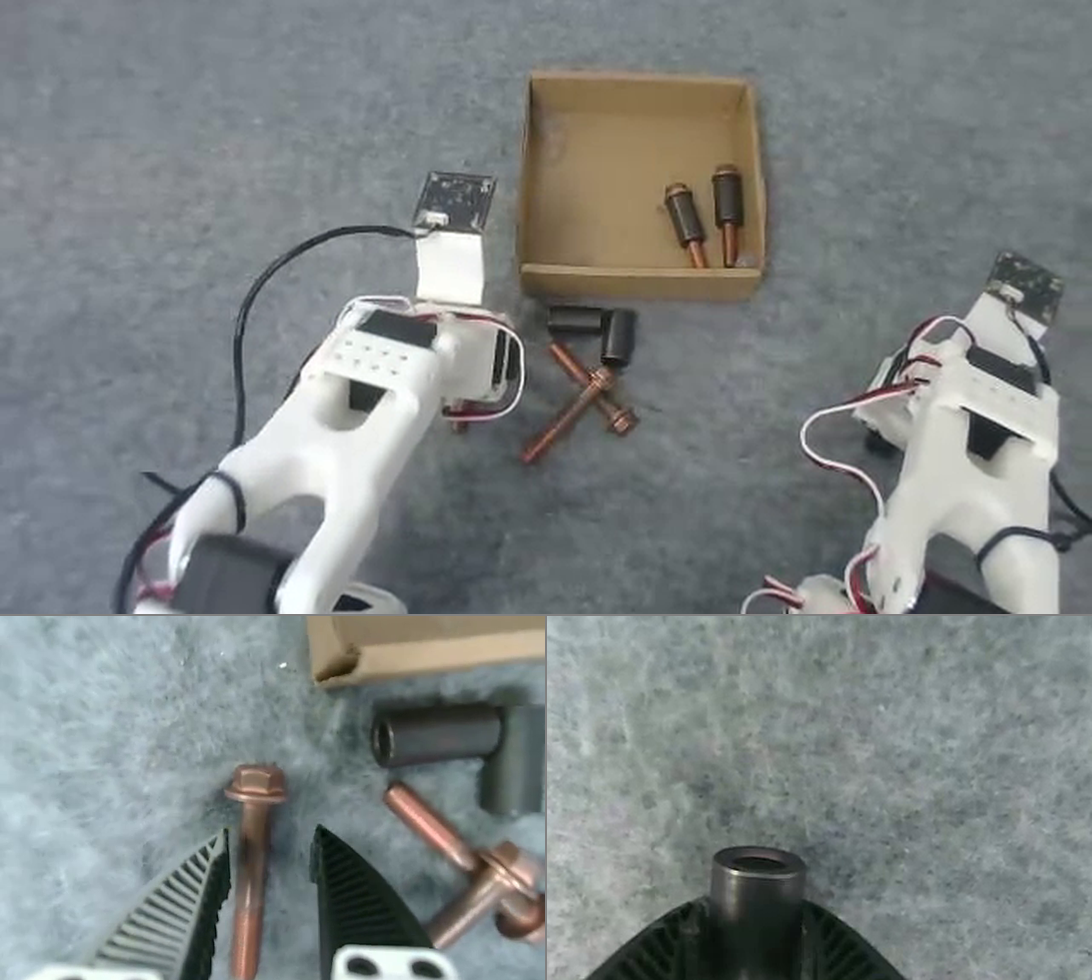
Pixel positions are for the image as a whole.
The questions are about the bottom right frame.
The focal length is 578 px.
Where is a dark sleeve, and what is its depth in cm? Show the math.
Location: (754, 901)
Edge pixels: (709, 940), (802, 946)
Size in pixels = √((802 - 709)² + (946 - 940)²) = 93 px
Real size ≈ 1.8 cm
Distance = focal length × real size / size in pixels = 578 × 1.8 / 93 = 11.2 cm
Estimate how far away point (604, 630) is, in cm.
11.4
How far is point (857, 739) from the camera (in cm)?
11.8
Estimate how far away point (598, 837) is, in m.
0.13
